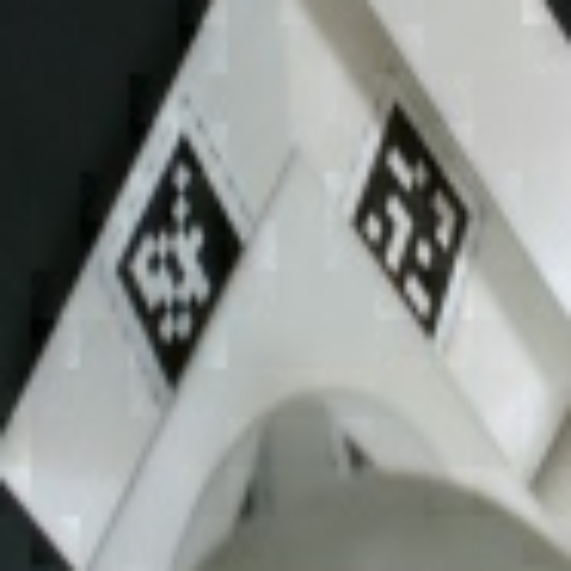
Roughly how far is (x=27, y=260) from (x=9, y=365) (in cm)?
1.3

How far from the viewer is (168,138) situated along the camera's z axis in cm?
18.7

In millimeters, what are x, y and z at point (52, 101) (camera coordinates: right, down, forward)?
(-45, -20, 195)

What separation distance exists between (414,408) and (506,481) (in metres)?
0.017

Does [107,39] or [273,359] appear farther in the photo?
[107,39]

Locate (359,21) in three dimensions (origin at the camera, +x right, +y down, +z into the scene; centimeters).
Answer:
(1.4, -2.8, 18.2)

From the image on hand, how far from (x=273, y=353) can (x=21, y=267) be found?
3.12 inches

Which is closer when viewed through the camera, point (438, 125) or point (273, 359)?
point (273, 359)

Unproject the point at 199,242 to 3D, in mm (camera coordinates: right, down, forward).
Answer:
(-16, -4, 182)

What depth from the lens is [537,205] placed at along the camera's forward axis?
0.170 metres

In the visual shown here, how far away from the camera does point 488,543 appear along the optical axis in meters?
0.076

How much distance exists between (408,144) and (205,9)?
43mm

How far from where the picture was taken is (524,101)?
16.7 cm

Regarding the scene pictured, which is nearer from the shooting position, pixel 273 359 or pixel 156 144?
pixel 273 359

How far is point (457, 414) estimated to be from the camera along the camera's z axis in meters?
0.141

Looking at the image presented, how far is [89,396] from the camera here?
19.0 cm

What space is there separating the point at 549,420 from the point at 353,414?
7.7 cm

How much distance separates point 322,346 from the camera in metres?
0.138

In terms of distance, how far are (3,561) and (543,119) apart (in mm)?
121

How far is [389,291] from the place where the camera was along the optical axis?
0.138 m

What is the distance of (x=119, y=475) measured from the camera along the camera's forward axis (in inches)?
7.38
